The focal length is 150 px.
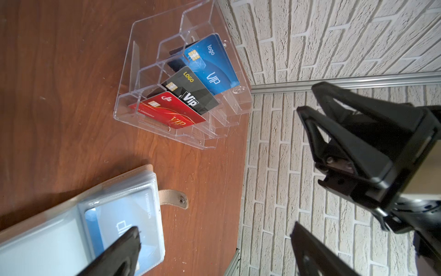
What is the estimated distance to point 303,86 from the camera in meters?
0.701

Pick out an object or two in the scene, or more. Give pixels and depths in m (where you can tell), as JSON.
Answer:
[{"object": "red VIP card", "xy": [167, 111], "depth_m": 0.189}, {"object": "beige card holder", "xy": [133, 173], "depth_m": 0.178}, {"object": "clear acrylic tiered rack", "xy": [133, 72]}, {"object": "black VIP card", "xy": [191, 94], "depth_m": 0.179}]

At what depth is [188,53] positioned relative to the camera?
154 millimetres

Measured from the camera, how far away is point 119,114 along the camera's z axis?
164mm

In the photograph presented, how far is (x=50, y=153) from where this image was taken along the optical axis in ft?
0.383

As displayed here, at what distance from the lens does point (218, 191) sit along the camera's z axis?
0.440 meters

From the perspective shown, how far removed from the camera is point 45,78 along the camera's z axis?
11.3 centimetres

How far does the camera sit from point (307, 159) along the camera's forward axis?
0.676 meters

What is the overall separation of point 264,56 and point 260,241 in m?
0.739

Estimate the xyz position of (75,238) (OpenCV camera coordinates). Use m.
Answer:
(-0.109, 0.069, 0.119)

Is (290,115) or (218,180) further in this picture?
(290,115)

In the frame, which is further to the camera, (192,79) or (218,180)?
(218,180)

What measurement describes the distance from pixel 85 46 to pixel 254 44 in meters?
0.513

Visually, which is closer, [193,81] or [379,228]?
[193,81]

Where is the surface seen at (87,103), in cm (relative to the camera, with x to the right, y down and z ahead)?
(-11.5, -3.2, 13.7)

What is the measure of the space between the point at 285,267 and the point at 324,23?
33.23 inches

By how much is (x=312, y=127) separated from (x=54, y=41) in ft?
0.858

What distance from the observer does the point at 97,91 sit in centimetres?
14.4
